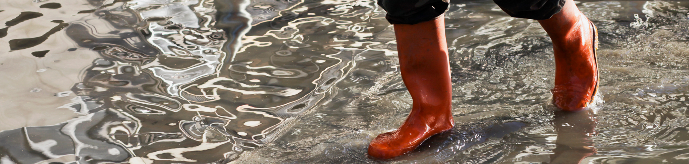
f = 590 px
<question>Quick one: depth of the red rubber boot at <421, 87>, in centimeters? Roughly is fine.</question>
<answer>Roughly 154 cm.</answer>
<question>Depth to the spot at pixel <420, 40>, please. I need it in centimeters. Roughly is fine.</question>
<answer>Roughly 147 cm.</answer>
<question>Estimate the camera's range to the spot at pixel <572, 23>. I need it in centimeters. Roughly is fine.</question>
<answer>Roughly 158 cm.</answer>
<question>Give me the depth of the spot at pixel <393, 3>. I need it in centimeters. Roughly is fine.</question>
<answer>Roughly 140 cm.</answer>
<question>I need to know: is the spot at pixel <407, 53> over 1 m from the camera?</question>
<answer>Yes.</answer>
